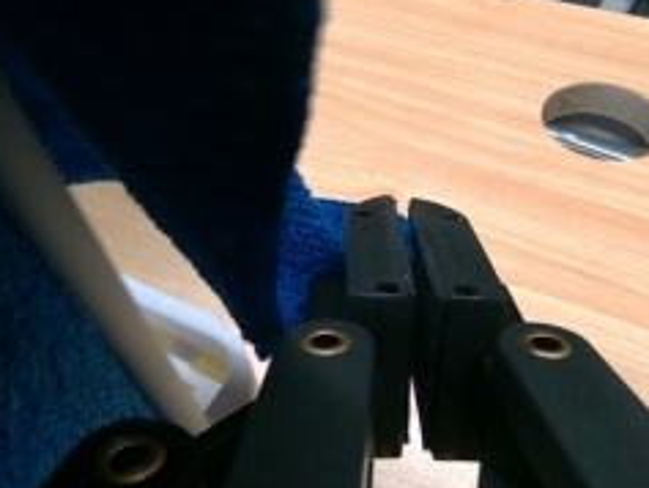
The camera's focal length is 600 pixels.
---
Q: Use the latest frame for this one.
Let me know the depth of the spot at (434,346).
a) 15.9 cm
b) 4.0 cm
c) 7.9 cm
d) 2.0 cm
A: c
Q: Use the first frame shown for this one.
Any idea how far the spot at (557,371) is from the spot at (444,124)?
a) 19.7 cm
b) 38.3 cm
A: a
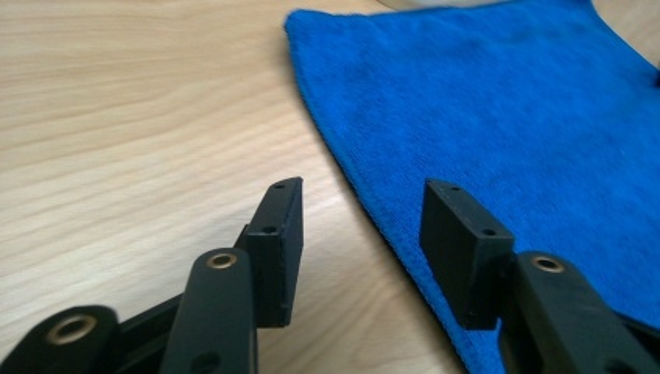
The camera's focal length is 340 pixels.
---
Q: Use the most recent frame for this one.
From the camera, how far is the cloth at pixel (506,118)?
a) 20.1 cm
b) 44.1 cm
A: a
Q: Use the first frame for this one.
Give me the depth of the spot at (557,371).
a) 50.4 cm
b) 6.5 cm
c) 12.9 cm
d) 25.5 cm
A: b
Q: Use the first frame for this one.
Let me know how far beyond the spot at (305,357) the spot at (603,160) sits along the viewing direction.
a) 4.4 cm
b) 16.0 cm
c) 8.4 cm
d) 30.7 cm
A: b
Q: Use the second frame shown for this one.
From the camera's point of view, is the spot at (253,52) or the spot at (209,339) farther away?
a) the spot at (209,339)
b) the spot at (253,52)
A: b
